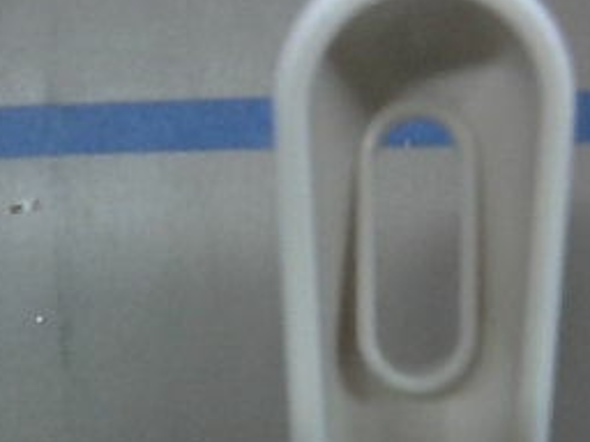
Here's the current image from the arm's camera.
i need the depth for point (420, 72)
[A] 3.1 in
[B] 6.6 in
B
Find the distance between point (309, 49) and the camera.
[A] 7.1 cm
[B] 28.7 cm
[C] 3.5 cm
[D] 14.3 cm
D
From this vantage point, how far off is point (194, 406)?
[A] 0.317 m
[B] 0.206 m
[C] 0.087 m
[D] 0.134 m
B
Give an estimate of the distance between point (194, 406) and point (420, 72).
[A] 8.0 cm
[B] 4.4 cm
A
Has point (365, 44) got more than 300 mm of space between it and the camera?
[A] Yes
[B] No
B
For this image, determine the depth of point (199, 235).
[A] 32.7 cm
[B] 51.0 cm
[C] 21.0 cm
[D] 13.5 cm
C
